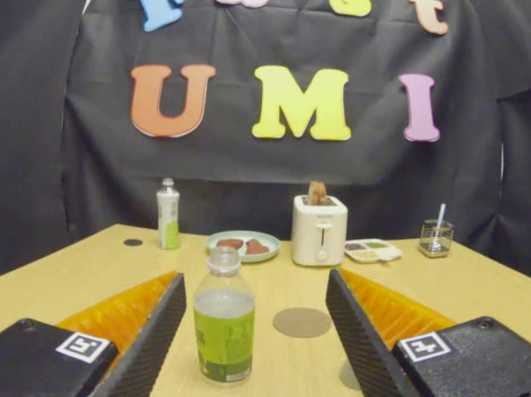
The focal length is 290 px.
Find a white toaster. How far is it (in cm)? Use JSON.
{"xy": [319, 230], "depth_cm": 63.2}
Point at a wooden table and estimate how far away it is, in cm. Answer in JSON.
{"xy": [486, 290], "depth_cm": 40.6}
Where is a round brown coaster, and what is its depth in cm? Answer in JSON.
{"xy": [301, 322], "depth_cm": 38.0}
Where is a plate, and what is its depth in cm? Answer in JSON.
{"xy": [247, 251], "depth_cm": 68.7}
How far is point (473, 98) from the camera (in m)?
0.962
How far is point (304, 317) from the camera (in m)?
0.396
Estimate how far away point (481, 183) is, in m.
0.948
